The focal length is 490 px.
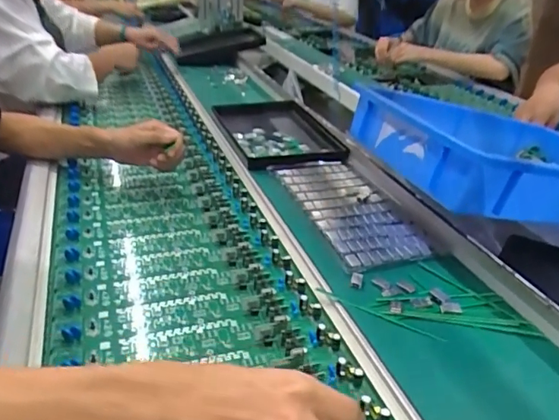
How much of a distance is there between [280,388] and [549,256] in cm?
50.0

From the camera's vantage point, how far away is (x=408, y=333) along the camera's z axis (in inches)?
20.58

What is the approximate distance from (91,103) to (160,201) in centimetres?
50.2

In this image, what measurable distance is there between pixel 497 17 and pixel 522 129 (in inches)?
33.41

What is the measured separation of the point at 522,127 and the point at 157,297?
2.253 feet

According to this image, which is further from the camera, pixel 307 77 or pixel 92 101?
pixel 307 77

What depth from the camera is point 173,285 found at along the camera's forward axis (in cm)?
58.2

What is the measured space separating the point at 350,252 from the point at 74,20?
1260 millimetres

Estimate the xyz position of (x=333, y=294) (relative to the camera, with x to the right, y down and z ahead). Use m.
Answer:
(0.063, 0.097, 0.566)

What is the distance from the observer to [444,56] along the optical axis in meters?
1.491

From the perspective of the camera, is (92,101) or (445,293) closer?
(445,293)

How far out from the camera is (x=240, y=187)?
807 mm

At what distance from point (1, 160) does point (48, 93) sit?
9.66 inches

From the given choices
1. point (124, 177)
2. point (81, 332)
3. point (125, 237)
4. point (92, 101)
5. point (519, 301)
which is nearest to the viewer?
point (81, 332)

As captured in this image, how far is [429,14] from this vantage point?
5.474 feet

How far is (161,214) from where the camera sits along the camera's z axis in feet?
2.393

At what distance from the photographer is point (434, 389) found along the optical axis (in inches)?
18.43

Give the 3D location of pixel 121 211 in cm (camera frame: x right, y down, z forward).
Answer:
(-23.7, 0.2, 73.5)

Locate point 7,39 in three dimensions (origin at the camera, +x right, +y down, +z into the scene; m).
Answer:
(-0.575, -0.361, 1.035)

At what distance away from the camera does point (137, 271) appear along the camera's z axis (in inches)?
23.92

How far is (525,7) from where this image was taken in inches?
57.85

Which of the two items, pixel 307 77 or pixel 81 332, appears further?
pixel 307 77

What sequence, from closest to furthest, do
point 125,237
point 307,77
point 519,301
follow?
point 519,301
point 125,237
point 307,77
